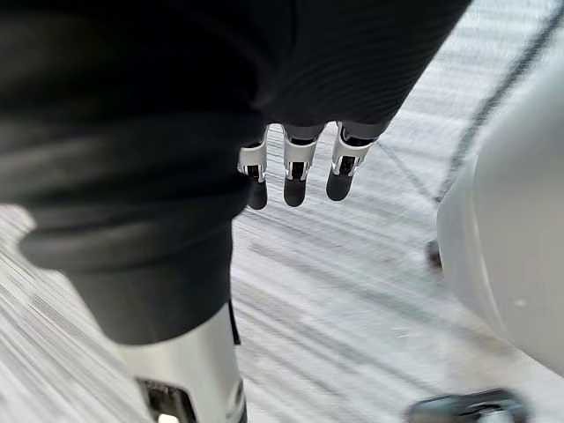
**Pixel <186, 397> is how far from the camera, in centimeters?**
about 6.5 cm

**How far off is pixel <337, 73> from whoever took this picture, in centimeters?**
about 6.8 cm

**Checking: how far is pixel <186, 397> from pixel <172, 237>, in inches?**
about 1.6 in

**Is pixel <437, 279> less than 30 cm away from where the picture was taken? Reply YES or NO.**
NO

